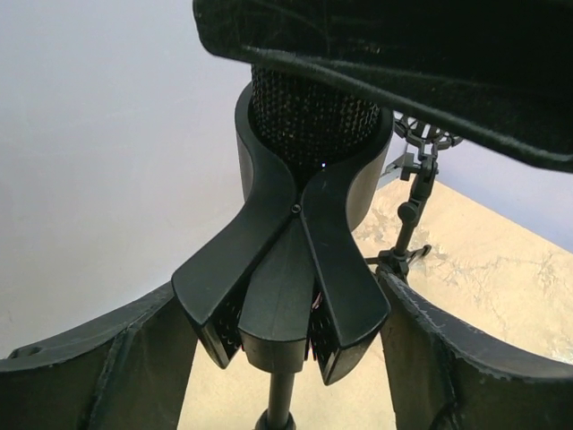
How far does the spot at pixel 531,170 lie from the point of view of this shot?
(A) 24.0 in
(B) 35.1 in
(A)
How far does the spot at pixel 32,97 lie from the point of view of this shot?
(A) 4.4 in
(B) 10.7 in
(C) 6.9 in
(B)
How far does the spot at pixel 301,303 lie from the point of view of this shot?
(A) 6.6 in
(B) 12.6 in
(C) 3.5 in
(C)
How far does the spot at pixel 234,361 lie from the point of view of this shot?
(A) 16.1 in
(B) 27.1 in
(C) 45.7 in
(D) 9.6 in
(A)
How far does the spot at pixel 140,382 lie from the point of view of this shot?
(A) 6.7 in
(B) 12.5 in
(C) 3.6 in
(C)
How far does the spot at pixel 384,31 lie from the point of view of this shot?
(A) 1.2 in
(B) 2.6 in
(B)
